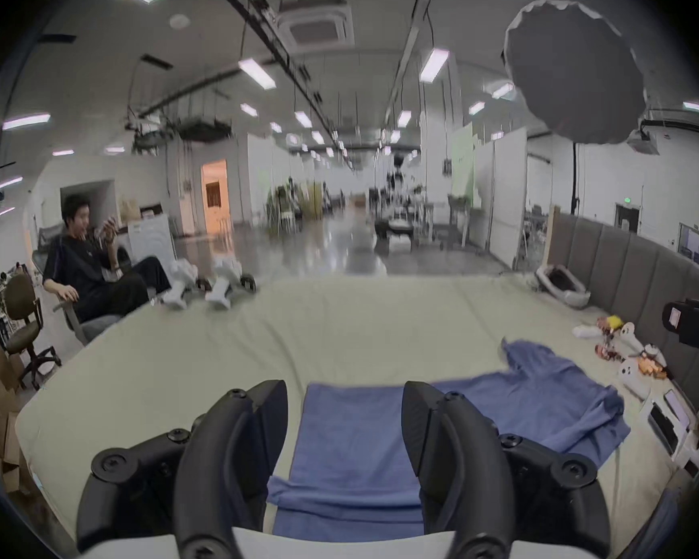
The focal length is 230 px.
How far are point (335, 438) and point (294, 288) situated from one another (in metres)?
0.653

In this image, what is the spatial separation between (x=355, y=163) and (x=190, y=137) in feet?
16.707

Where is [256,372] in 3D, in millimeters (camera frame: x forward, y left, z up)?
(447, 203, -203)

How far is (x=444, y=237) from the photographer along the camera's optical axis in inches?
169.24

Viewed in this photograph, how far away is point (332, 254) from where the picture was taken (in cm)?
352.6

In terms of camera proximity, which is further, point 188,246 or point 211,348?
point 188,246

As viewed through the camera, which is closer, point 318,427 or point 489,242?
point 318,427

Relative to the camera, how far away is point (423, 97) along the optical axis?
4.556m

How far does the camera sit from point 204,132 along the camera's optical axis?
15.425 feet

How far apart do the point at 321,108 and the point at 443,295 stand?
758.6cm

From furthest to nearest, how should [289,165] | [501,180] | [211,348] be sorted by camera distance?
[289,165], [501,180], [211,348]

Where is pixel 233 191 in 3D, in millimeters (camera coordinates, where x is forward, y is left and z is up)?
(6069, 3510, 2708)

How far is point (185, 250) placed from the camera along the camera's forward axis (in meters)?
4.510

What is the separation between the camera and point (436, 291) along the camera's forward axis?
0.833 m

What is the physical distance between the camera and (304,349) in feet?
1.747

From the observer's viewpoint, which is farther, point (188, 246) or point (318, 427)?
point (188, 246)

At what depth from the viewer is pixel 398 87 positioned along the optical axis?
16.181 ft

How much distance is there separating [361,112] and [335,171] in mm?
2169

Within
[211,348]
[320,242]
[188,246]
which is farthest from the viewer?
[188,246]

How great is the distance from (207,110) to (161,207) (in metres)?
3.149

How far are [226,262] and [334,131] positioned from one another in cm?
735.4

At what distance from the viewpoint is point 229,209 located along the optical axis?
620.2cm

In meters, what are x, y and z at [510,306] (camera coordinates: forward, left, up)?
(0.696, -0.583, -0.092)
